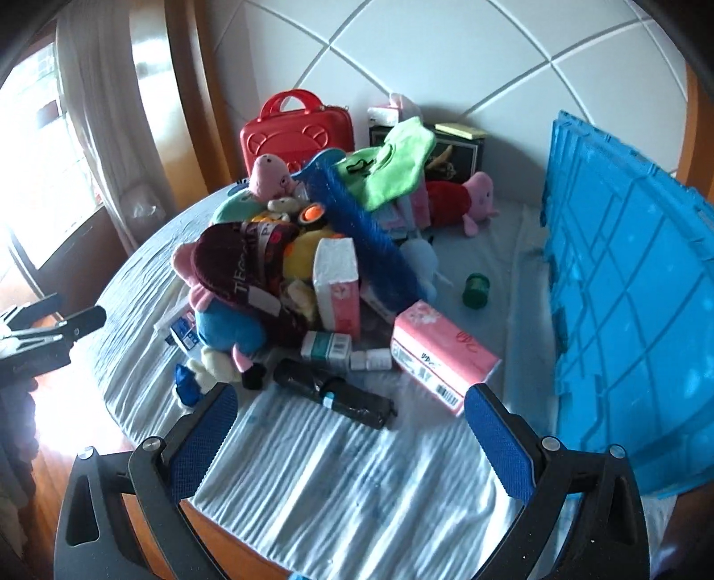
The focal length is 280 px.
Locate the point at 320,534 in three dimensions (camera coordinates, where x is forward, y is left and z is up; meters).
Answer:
(0.212, 0.035, -0.242)

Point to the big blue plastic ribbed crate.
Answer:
[625, 285]

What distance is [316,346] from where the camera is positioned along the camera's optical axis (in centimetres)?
33.9

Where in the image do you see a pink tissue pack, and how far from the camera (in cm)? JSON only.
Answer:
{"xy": [441, 352], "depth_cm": 26.1}

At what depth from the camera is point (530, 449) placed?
60 millimetres

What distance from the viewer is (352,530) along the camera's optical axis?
0.215 meters

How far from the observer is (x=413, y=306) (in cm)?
30.0

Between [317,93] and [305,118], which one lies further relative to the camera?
[317,93]

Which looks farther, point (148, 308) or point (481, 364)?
point (148, 308)

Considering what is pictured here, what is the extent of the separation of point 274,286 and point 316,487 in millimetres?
254

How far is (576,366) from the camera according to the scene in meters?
0.192

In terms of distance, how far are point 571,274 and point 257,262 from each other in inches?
15.70

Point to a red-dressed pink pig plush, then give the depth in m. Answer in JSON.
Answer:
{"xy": [464, 196], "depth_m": 0.508}

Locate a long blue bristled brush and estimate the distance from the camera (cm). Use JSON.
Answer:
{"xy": [361, 232], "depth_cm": 37.5}

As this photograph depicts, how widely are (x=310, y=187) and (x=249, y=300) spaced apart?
0.753ft

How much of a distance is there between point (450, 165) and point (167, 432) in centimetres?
74.4

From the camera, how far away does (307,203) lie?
446 mm

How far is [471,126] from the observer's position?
0.565 meters

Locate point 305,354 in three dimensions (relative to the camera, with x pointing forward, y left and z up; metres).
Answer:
(0.335, 0.060, -0.062)

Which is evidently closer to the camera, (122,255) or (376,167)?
(376,167)

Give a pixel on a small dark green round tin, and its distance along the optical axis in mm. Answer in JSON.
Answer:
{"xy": [476, 290], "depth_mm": 383}

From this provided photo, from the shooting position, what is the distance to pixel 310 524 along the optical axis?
0.221 m
